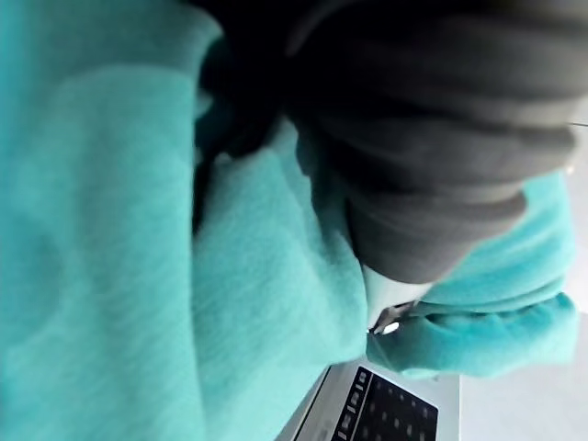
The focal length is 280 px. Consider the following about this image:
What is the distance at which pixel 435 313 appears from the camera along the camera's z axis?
0.332 feet

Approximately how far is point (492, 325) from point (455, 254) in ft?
0.188

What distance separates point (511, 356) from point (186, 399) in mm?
109

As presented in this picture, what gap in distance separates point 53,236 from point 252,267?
0.039 meters

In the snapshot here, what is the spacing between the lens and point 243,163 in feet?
0.178

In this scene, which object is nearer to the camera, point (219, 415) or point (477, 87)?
point (477, 87)

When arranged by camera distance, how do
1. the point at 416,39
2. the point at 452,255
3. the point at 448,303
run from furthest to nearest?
the point at 448,303 > the point at 452,255 > the point at 416,39

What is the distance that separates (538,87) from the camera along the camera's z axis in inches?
1.89

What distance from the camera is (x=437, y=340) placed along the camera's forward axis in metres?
0.100

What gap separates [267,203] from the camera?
60 mm

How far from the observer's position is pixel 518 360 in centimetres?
10.2

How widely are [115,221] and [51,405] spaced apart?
3.5cm

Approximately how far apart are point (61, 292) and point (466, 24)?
0.083 metres

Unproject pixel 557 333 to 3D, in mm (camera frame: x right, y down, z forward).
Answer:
(99, 40, 106)

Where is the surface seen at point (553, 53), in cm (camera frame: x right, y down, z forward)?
(4.0, -2.8, 4.3)

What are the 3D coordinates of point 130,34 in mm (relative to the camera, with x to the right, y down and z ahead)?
(-25, -29, 41)

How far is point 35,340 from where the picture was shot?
0.041 m

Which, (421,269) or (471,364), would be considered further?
(471,364)

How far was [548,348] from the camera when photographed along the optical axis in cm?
10.7

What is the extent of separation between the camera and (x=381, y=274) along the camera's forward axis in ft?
0.243

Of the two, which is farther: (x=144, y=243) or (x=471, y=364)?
(x=471, y=364)

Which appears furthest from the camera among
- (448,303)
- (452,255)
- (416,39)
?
(448,303)

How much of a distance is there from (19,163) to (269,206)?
4.7 cm
